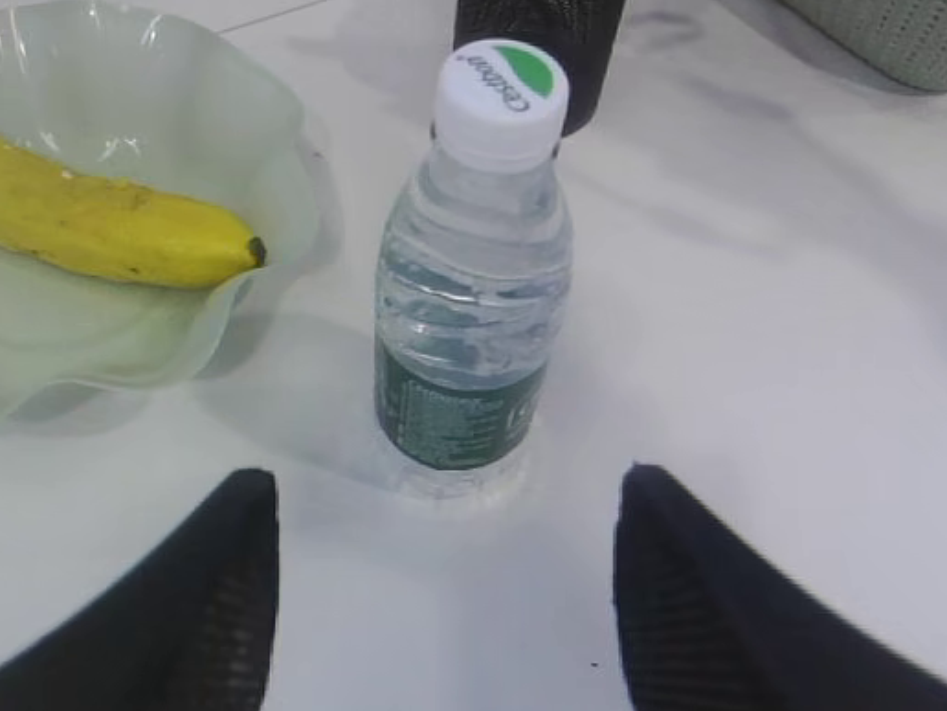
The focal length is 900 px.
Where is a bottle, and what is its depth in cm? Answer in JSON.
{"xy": [476, 245], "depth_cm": 23.7}
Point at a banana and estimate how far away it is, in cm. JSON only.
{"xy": [118, 230], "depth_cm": 35.4}
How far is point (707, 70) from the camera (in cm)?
50.1
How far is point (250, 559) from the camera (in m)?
0.10
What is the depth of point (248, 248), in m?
0.34
